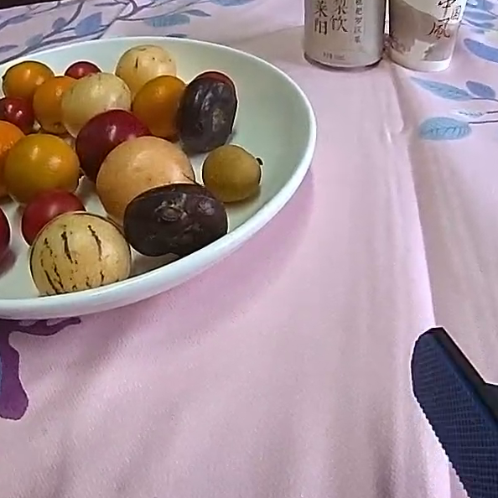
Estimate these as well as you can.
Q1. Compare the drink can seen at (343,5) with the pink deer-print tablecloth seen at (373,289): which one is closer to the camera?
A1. pink deer-print tablecloth

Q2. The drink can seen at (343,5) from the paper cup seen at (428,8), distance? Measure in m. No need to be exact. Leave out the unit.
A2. 0.06

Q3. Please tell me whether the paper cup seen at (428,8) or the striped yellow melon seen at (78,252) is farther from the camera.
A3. paper cup

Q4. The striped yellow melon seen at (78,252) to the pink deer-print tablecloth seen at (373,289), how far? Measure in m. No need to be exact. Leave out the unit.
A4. 0.12

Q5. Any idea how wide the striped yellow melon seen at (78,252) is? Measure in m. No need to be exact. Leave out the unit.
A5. 0.04

